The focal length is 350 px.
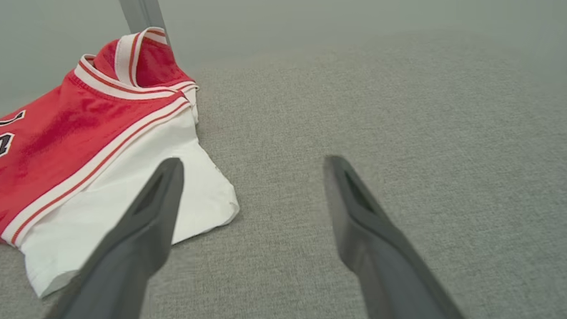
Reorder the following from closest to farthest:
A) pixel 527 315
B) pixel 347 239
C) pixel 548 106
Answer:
1. pixel 347 239
2. pixel 527 315
3. pixel 548 106

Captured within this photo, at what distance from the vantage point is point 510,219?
0.729 ft

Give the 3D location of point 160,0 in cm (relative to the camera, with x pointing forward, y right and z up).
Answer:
(66.5, -24.5, 31.9)

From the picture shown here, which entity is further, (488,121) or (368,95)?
(368,95)

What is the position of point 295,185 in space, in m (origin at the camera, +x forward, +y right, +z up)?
(0.249, 0.008, -0.018)

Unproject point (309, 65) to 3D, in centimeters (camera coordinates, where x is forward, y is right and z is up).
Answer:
(40.5, 2.9, 10.8)

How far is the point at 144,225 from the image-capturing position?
7.8 cm

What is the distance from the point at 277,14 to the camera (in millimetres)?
716

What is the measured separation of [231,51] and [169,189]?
2.323 feet

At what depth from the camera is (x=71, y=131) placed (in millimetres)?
286

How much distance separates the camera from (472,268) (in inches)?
7.92

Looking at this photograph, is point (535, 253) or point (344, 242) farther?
point (535, 253)

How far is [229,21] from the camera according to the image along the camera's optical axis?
0.711 metres

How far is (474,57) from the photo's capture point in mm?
395

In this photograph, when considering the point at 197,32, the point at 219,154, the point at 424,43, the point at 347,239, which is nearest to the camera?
the point at 347,239

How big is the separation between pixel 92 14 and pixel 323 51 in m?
0.507

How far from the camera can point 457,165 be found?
0.259 m

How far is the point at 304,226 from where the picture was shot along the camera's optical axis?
0.732 ft

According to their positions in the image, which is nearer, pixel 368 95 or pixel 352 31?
pixel 368 95

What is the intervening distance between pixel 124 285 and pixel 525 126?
1.028 ft

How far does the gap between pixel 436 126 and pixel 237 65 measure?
244 millimetres

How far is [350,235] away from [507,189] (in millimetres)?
196

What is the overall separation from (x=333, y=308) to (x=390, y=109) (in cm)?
18.8
